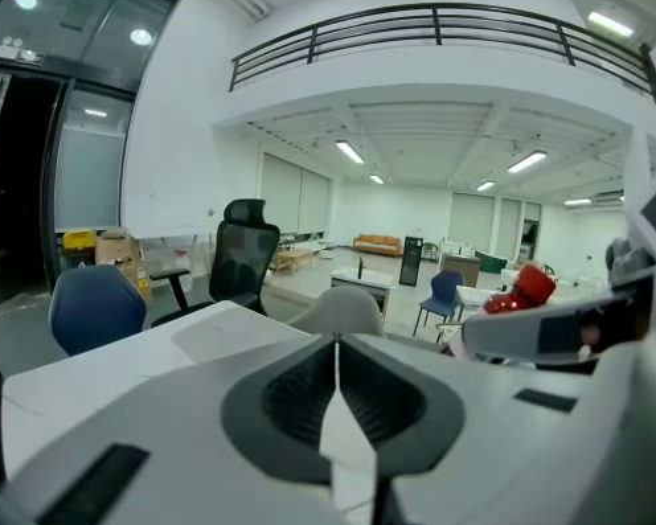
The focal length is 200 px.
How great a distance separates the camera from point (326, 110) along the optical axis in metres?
2.283

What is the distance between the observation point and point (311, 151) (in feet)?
14.002

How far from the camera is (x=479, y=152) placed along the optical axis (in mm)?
2495

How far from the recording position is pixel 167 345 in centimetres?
40.7

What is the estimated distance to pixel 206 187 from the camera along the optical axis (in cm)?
262.7

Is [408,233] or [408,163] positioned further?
[408,233]

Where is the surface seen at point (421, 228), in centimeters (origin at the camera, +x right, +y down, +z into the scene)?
(273.6, -97.2, 543.5)

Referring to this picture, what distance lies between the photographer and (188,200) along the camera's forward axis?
2.428m

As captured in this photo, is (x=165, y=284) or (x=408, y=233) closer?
(x=165, y=284)

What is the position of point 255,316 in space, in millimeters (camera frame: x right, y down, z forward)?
(-168, 129, 456)

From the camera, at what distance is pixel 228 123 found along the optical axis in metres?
2.359

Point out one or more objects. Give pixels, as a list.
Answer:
- bottle (531,283)
- table (102,365)

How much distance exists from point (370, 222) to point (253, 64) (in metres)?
4.939

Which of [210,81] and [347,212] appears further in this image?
[347,212]

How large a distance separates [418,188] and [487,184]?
1892 mm

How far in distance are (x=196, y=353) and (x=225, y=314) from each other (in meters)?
0.141

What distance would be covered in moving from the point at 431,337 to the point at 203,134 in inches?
161.93

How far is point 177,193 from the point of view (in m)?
2.268
